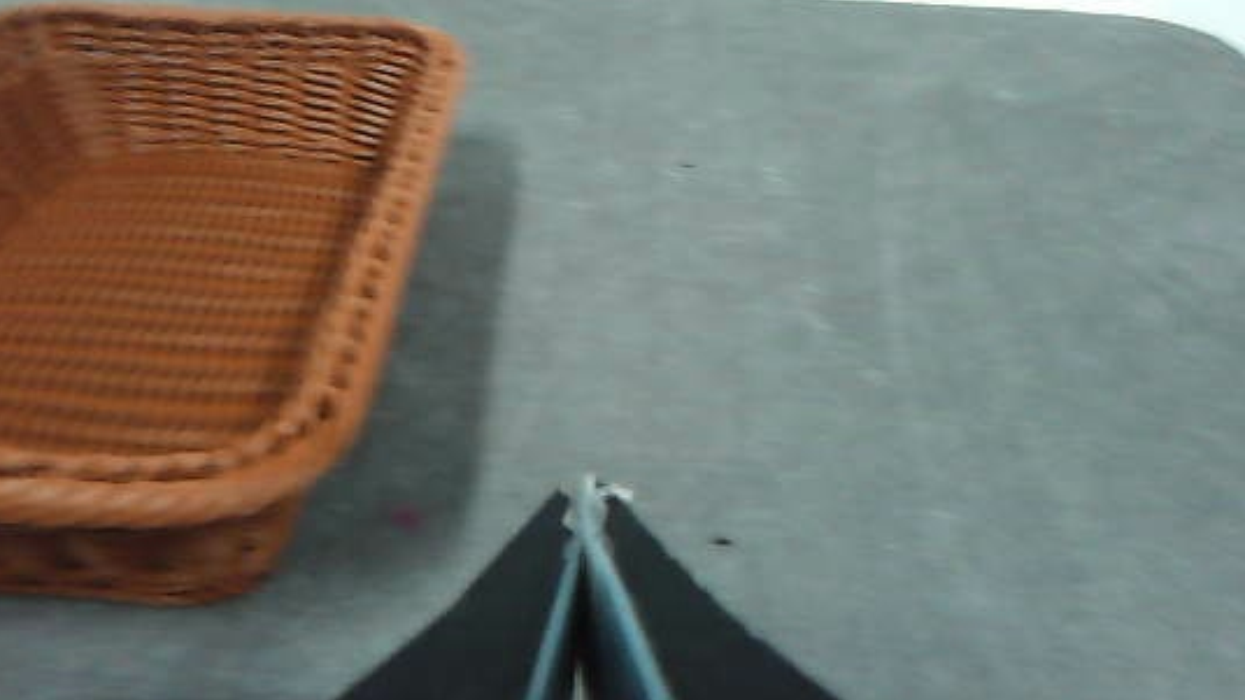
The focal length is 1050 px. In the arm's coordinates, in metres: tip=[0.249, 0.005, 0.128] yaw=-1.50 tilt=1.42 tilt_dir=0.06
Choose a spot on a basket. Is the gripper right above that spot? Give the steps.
Basket: at (138, 289)
Spot straight below the gripper: below the picture
Error right in the picture ≈ -0.150 m
Error up in the picture ≈ 0.217 m
Picture right, in the arm's axes = (cos(yaw), sin(yaw)) = (cos(-1.50), sin(-1.50)) = (0.071, -0.997)
Picture up, in the arm's axes = (-sin(yaw), cos(yaw)) = (0.997, 0.071)
Move = error right · picture right + error up · picture up = -0.150 · (0.071, -0.997) + 0.217 · (0.997, 0.071) = (0.206, 0.165) m
New position = tip + move = (0.249, 0.005) + (0.206, 0.165) = (0.455, 0.170) m
Length of the move = √(0.206² + 0.165²) = 0.264 m
Lined up (within 0.02 m)? 0.264 ≥ 0.02, so no
